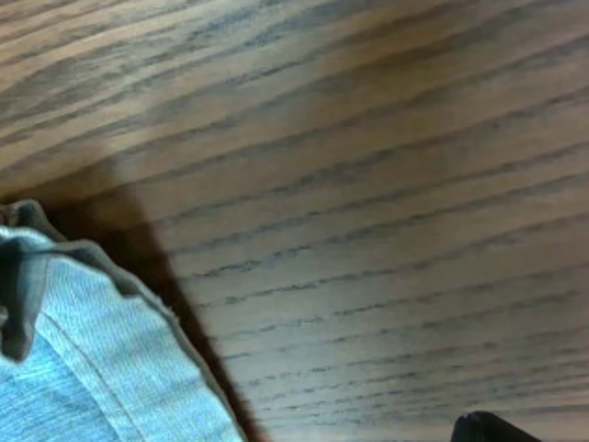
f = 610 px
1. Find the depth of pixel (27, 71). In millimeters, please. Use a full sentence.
Looking through the camera, pixel (27, 71) is about 150 mm away.
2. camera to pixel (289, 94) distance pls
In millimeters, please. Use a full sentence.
The depth of pixel (289, 94) is 150 mm.
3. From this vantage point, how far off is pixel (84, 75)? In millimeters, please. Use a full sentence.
Along the camera's viewing axis, pixel (84, 75) is 150 mm out.
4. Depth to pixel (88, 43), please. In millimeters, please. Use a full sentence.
Looking through the camera, pixel (88, 43) is about 147 mm away.
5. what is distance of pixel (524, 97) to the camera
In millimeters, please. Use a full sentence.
The distance between the lens and pixel (524, 97) is 148 mm.
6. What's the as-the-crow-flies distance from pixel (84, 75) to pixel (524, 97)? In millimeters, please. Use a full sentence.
The estimated distance from pixel (524, 97) to pixel (84, 75) is 106 mm.
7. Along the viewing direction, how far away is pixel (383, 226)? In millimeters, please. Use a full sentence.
The camera's distance to pixel (383, 226) comes out to 161 mm.
